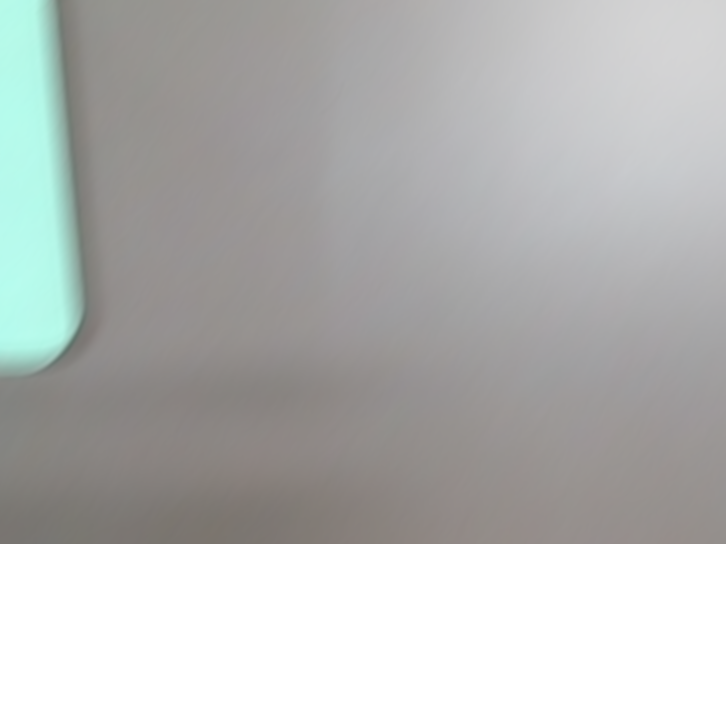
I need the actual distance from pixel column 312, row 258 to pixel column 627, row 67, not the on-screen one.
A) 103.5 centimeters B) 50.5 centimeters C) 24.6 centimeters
C) 24.6 centimeters

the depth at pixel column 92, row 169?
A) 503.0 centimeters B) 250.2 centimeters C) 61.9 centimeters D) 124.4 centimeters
C) 61.9 centimeters

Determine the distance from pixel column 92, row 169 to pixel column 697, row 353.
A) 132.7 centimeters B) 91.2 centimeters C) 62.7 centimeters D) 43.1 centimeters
D) 43.1 centimeters

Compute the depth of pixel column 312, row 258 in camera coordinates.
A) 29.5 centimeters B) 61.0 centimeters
B) 61.0 centimeters

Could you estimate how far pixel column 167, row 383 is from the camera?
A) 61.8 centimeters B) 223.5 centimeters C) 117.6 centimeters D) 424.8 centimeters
A) 61.8 centimeters

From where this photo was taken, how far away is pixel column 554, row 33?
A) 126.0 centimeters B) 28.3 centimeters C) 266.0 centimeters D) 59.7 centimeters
D) 59.7 centimeters

